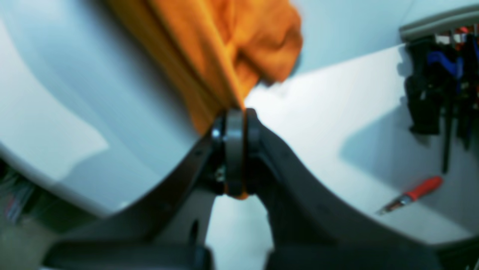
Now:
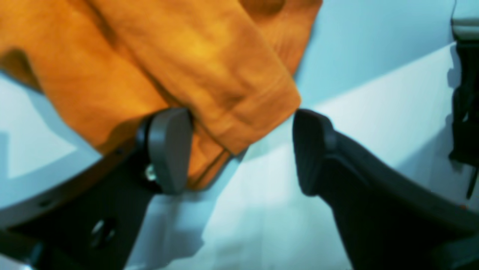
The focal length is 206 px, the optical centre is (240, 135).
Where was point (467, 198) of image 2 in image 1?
[443, 171]
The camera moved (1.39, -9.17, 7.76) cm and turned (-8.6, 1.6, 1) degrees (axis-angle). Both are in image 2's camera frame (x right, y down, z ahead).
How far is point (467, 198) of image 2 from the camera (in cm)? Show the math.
Match in image 1: (443, 171)
Lens distortion: too large to triangulate
Depth: about 30.6 cm
